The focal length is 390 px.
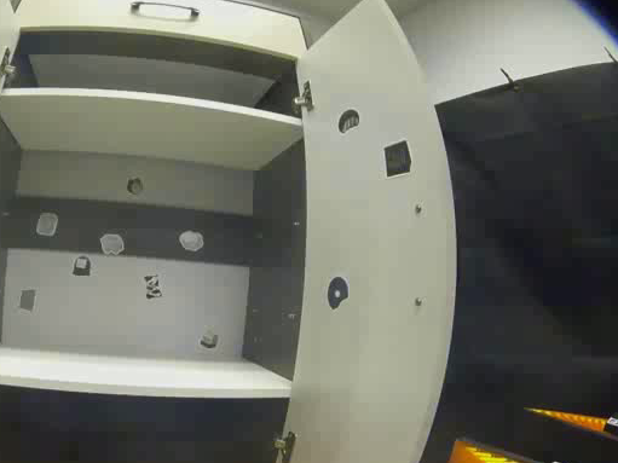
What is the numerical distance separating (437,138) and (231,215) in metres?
0.542

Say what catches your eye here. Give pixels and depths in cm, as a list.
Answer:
- cabinet [137, 224]: 70.4 cm

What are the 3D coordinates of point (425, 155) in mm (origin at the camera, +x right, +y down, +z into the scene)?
(122, -86, 369)

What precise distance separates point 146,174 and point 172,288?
0.894 ft

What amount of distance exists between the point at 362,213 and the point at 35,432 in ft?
2.162

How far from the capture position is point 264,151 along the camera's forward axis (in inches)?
28.47

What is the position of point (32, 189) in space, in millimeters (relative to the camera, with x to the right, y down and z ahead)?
(-525, -119, 616)

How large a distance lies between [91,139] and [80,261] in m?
0.274

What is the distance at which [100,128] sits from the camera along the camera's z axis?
58.4cm

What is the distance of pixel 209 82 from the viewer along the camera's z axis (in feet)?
2.371

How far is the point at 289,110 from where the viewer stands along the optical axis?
66.8cm

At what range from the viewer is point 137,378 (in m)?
0.430

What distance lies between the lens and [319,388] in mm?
449

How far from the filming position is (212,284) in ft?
2.466

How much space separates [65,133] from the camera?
23.07 inches

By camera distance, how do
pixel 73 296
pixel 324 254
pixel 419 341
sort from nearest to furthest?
pixel 419 341 → pixel 324 254 → pixel 73 296

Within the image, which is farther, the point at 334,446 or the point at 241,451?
the point at 241,451

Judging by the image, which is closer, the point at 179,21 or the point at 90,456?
the point at 90,456
